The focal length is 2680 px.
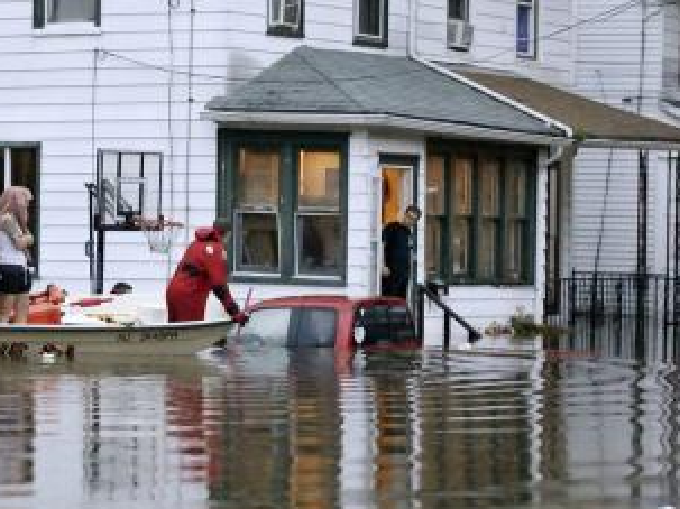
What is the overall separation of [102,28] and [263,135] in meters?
2.59

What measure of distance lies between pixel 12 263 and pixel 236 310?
2849 millimetres

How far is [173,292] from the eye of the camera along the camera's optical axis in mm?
27509

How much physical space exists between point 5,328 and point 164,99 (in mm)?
10428

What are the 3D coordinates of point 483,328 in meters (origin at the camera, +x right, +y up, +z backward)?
(2.00, -1.04, -37.58)

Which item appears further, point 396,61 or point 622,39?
point 622,39

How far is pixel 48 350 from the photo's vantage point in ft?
82.4

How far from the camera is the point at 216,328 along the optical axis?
1025 inches

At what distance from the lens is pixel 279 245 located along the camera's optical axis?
3520 centimetres

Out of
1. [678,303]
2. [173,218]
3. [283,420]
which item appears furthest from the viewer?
[678,303]

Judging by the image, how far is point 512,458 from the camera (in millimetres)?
17002

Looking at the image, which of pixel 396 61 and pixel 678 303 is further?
pixel 678 303

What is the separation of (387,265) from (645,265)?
12053 millimetres

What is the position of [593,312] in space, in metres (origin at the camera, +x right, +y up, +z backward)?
(4.29, -0.99, -45.64)

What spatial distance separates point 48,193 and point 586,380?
11.9m

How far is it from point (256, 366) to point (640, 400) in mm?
4579

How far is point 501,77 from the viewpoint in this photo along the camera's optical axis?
40.5m

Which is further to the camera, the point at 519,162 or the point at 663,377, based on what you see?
the point at 519,162

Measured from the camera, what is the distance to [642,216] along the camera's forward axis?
1691 inches

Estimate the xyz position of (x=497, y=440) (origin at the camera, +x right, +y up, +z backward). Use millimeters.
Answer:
(1061, -1260, -18190)

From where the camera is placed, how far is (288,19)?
3564 cm

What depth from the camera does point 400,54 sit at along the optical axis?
3778cm

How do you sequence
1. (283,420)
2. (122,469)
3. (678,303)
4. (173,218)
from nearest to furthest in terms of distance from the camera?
(122,469), (283,420), (173,218), (678,303)
